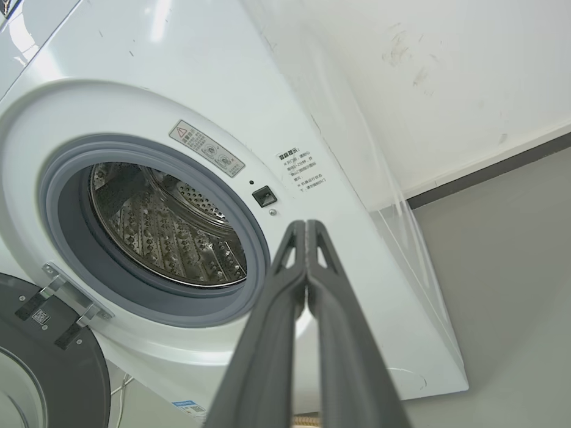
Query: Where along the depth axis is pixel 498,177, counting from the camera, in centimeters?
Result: 83.9 cm
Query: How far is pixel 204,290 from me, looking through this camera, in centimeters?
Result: 59.2 cm
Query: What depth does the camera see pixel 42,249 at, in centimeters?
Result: 49.2 cm
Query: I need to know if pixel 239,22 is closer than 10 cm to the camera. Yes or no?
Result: no
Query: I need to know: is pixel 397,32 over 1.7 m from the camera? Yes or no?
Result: no
